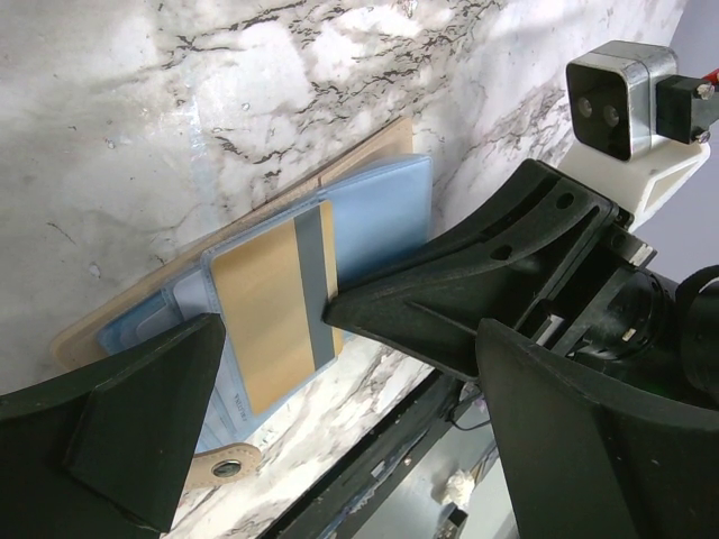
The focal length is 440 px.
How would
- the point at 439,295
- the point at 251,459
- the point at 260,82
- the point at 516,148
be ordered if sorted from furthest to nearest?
the point at 516,148, the point at 439,295, the point at 251,459, the point at 260,82

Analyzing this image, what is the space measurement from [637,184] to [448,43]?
0.335 feet

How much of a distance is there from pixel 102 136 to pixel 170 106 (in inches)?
0.75

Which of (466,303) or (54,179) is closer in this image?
(54,179)

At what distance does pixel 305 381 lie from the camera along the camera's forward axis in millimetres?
209

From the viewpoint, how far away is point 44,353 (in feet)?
0.396

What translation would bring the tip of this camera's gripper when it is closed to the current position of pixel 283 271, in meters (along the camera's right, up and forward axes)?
(-0.023, 0.020, 0.017)

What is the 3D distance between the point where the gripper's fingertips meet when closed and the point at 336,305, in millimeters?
44

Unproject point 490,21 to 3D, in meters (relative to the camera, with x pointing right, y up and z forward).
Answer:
(0.062, 0.123, 0.212)

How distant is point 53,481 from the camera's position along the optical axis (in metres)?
0.070

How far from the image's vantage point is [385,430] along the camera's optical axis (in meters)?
0.363

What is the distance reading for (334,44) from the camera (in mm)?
149

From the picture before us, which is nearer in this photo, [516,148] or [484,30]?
[484,30]

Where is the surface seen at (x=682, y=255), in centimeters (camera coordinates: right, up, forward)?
(45.6, 2.8, 62.0)

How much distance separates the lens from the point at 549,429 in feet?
0.292

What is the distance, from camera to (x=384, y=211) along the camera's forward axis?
0.618ft

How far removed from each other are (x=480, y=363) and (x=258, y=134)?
10.3 centimetres

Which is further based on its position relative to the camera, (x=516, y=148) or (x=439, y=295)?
(x=516, y=148)

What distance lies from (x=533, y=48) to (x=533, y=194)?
11.6cm

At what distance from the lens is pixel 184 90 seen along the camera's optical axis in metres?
0.118

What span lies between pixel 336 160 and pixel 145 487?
12.8cm

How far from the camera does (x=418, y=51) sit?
0.598ft

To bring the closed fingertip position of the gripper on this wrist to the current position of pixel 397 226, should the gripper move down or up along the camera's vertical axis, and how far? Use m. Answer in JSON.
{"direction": "up", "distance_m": 0.041}

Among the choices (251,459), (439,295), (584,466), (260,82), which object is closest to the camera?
(584,466)

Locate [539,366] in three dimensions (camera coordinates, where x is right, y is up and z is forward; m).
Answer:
(0.039, -0.020, 0.097)

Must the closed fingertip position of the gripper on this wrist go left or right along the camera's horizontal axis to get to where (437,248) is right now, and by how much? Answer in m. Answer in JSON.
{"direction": "right", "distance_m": 0.041}

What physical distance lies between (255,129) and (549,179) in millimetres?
131
